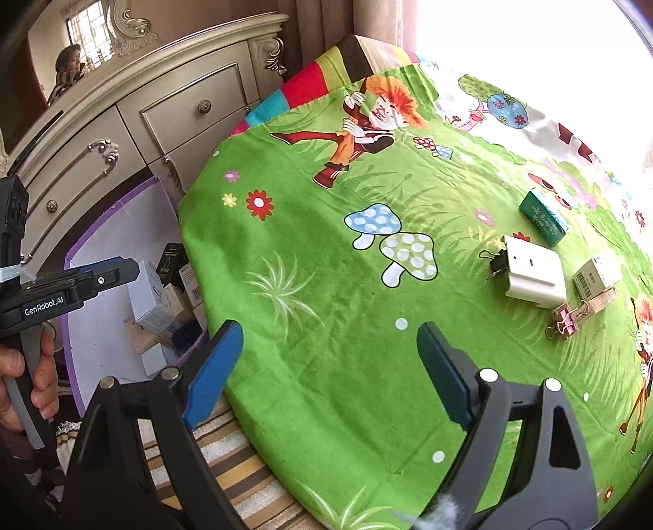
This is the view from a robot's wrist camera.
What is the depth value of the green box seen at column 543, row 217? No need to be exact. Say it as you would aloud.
twenty-one centimetres

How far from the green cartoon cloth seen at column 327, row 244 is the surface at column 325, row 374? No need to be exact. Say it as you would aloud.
eleven centimetres

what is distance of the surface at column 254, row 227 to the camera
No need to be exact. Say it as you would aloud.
twenty-three centimetres

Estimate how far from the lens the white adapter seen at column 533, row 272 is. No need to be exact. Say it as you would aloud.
seventeen centimetres

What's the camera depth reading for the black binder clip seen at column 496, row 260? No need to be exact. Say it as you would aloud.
twenty centimetres

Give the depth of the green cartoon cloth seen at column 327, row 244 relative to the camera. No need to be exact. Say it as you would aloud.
twenty-three centimetres

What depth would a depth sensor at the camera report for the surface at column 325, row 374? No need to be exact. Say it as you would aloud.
seventeen centimetres

